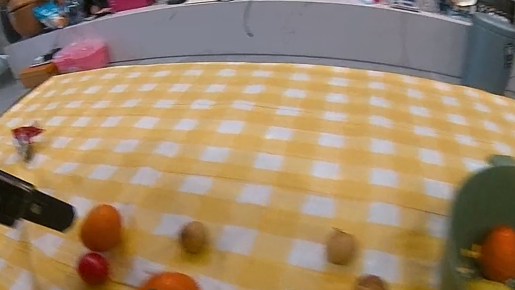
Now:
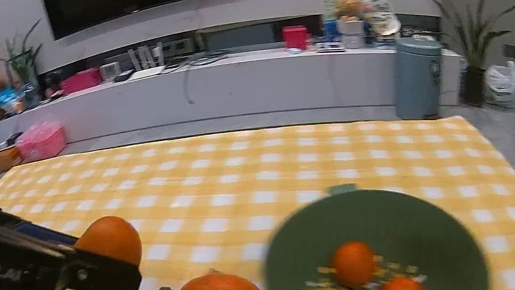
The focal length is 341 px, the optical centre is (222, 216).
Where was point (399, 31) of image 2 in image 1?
[475, 6]
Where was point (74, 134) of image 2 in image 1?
[118, 54]
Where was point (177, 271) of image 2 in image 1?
[282, 224]
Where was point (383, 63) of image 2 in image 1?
[457, 33]
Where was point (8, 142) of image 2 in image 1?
[45, 58]
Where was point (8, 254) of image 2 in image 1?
on the gripper
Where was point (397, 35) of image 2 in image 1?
[472, 8]
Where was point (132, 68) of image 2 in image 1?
out of view
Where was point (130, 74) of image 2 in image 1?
out of view
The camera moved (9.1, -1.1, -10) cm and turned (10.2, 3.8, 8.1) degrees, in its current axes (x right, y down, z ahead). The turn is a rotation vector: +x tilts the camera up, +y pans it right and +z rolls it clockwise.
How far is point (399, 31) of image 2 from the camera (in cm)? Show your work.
Same point in image 1: (475, 6)
Lens distortion: too large to triangulate
Depth by eye ≈ 153.1 cm
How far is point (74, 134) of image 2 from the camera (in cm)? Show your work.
Same point in image 1: (118, 54)
Lens distortion: too large to triangulate
Depth by eye ≈ 203.3 cm
